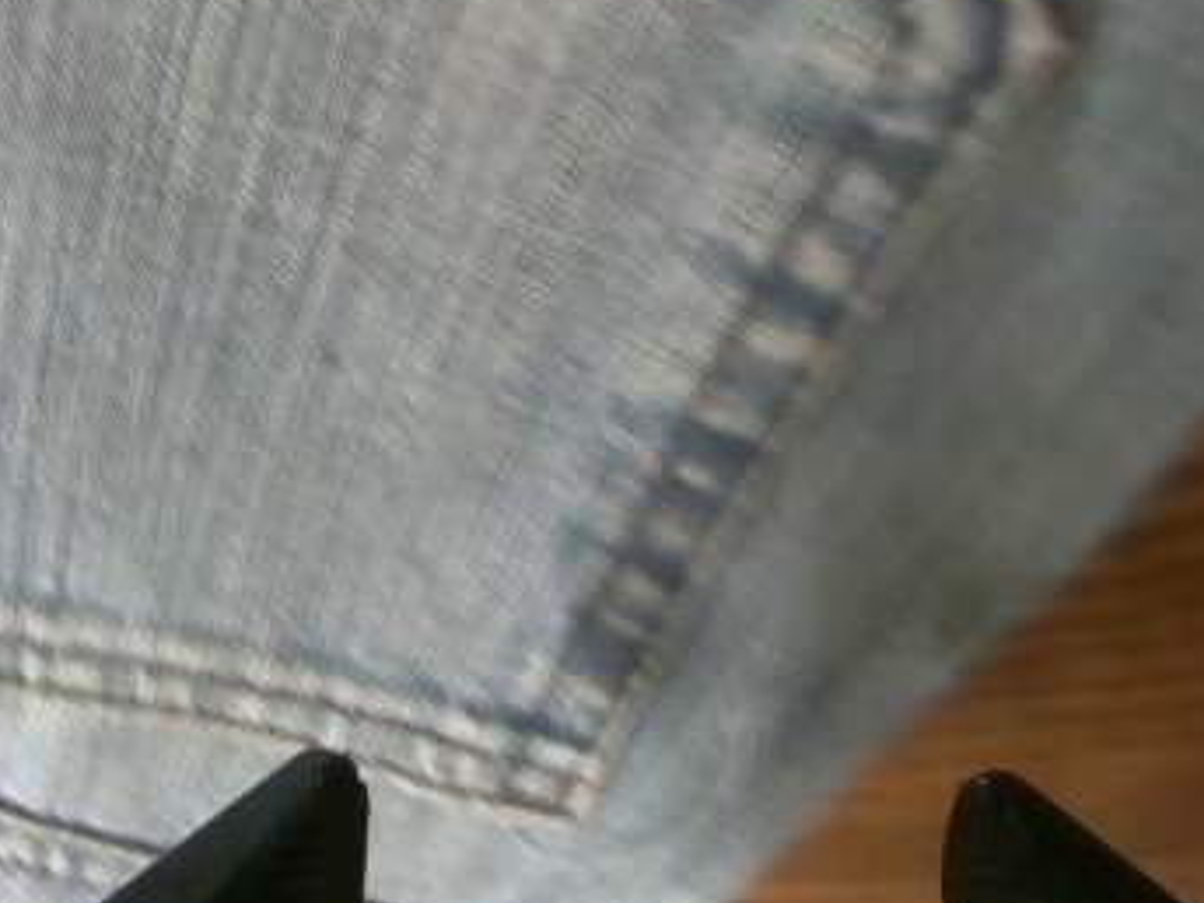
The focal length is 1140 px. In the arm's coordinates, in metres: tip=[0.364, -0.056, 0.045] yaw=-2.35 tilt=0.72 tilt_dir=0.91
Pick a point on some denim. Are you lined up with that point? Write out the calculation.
Denim: pixel (502, 239)
Spot straight below the gripper: (933, 560)
Error right in the picture ≈ -0.052 m
Error up in the picture ≈ 0.027 m
Picture right, in the arm's axes = (cos(yaw), sin(yaw)) = (cos(-2.35), sin(-2.35)) = (-0.703, -0.711)
Picture up, in the arm's axes = (-sin(yaw), cos(yaw)) = (0.711, -0.703)
Move = error right × picture right + error up × picture up = -0.052 × (-0.703, -0.711) + 0.027 × (0.711, -0.703) = (0.056, 0.018) m
Goal = tip + move = (0.364, -0.056) + (0.056, 0.018) = (0.420, -0.038) m
Distance to move = √(0.056² + 0.018²) = 0.059 m
Lined up (within 0.02 m)? 0.059 ≥ 0.02, so no
